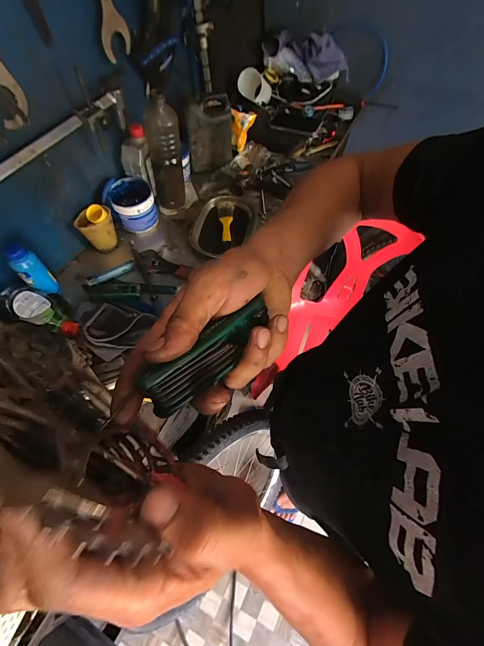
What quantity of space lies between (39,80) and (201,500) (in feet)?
2.311

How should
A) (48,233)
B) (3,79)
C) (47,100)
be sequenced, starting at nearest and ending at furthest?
(3,79), (47,100), (48,233)

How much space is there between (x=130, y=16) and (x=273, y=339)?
2.546 ft

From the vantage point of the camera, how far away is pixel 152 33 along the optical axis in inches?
26.66

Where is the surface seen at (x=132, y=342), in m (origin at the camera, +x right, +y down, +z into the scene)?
(-0.212, 0.039, 0.583)

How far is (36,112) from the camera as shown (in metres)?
0.528

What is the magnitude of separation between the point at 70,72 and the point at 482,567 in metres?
0.839

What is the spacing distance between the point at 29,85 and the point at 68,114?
0.075m

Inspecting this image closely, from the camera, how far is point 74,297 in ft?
2.278

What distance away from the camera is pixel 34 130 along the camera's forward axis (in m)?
0.526

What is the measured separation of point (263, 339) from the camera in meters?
0.209

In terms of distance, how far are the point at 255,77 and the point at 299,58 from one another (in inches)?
8.33

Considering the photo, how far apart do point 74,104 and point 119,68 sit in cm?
14.6

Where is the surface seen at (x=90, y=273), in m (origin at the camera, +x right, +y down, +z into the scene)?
(-0.367, -0.121, 0.734)

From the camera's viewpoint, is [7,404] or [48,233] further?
[48,233]

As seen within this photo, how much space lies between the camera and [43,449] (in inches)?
5.92

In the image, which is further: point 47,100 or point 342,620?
point 47,100

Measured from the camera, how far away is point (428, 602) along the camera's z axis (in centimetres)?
19.3

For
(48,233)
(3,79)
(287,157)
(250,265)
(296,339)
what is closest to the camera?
(250,265)

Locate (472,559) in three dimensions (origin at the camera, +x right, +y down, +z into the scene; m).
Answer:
(0.127, 0.130, 0.166)

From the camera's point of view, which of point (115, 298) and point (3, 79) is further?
point (115, 298)

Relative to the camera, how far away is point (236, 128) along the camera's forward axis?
88.8cm

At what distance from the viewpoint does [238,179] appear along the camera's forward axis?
2.781 ft
